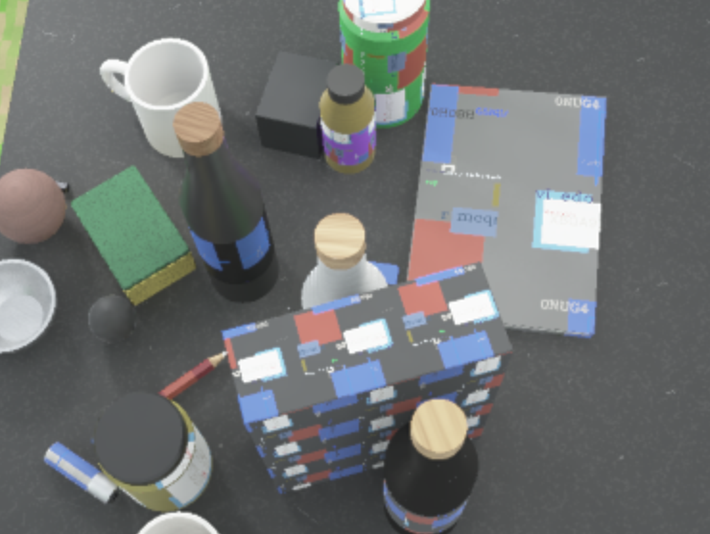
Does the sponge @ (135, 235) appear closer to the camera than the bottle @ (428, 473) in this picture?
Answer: No.
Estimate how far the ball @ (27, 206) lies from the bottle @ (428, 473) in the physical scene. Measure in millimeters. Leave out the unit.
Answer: 423
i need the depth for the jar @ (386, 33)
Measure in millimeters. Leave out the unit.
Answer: 753
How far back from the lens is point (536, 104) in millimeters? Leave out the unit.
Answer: 865
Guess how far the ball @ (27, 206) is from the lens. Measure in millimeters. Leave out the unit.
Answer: 784
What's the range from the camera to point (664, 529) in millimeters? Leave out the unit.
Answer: 721
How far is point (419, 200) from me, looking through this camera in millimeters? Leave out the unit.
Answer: 829
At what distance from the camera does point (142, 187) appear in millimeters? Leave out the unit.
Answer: 812
